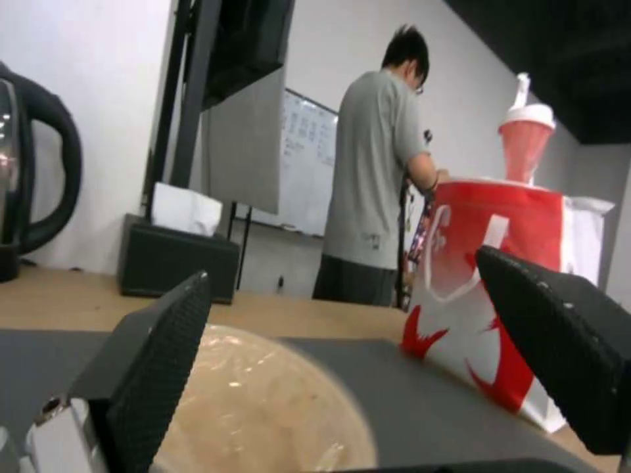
> What depth would a depth sensor at the camera report for the point at x=275, y=376 in mm?
281
> Farther one, the tan lidded bowl located at x=263, y=408 or the point at x=532, y=143?
point at x=532, y=143
> Give me the range from the camera to the point at x=264, y=116. (Unit: mm)
1596
> Which of the point at x=392, y=285 or the point at x=266, y=307 is the shorter distance from the camera?
point at x=266, y=307
> What is the Euclidean distance between the point at x=264, y=116 and the tan lidded bowl located at x=263, y=408 in mm?
1469
> Need depth of the point at x=557, y=448 from the camera. (Unit: mm)
447
> Work out how far the point at x=266, y=307 is from the point at x=392, y=285. (Unit: mm)
773
> How far does the camera sit from the point at x=530, y=253 in mm?
494
